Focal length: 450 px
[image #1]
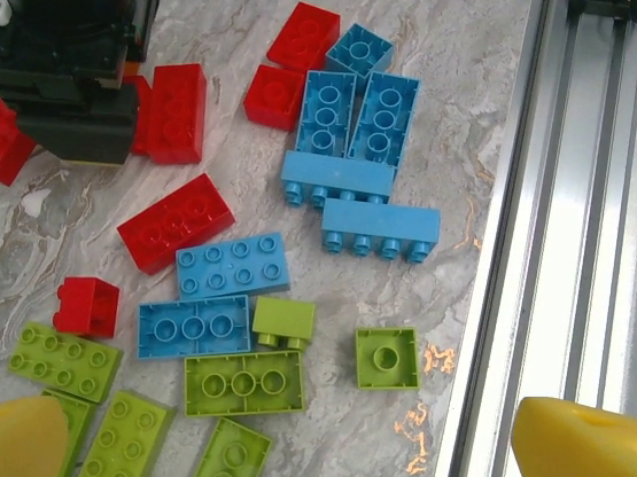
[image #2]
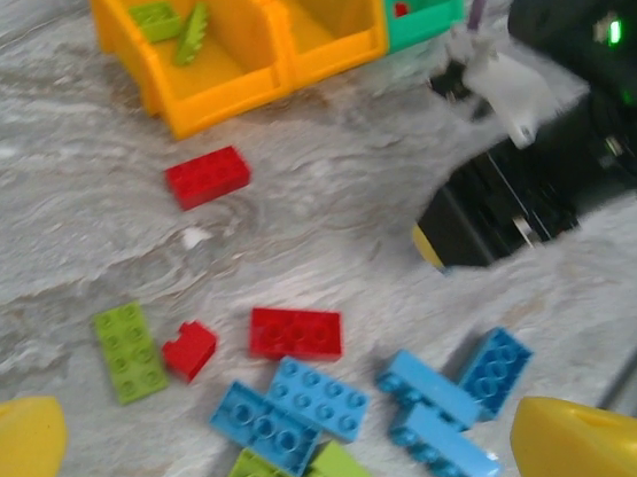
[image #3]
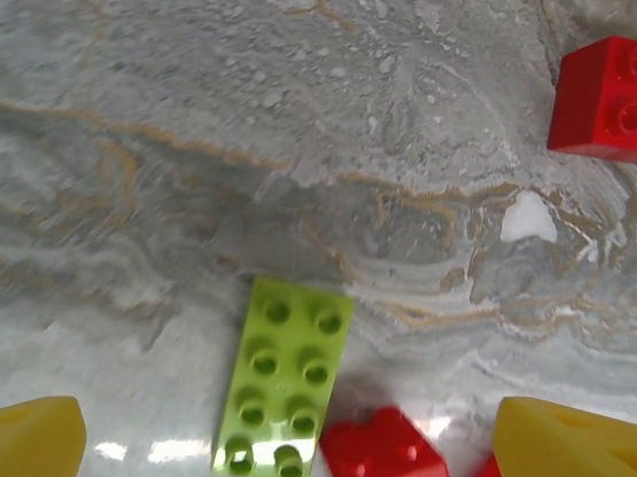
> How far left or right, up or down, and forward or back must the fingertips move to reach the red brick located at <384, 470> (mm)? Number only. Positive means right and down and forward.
[28, 39, 20]
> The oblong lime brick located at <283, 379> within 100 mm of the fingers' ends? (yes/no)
yes
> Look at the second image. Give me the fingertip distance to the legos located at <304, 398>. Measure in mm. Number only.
207
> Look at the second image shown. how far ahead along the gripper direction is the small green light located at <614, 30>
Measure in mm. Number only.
108
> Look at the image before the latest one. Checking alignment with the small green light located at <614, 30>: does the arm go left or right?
right
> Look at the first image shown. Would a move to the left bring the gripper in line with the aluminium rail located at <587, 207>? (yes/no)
no
